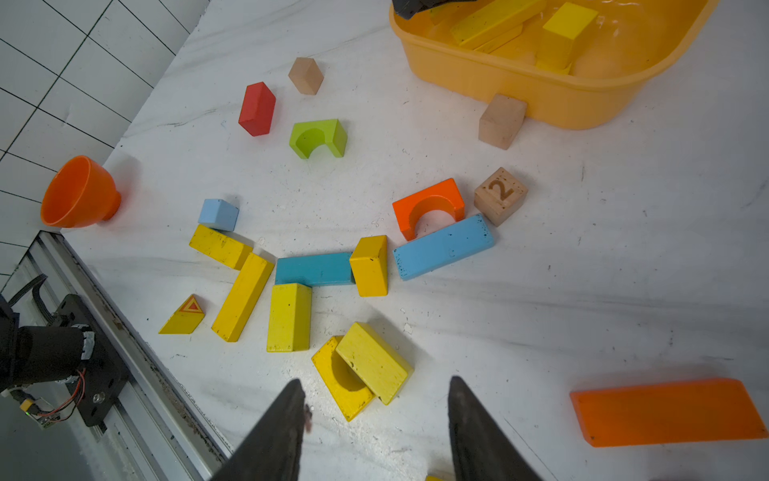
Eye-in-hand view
[request] whats the distance gripper tips -> the yellow block @ [372, 358]
a: 13.3 centimetres
b: 7.0 centimetres
[reply] a
[request] How far do the fingertips need to slide left or right to match up with the orange arch?
a: 5.8 centimetres to the right
b: 5.8 centimetres to the left
[reply] a
[request] Left or right: which way must the jaws travel to line up with the light blue bar @ [466, 237]?
a: left
b: right
[reply] b
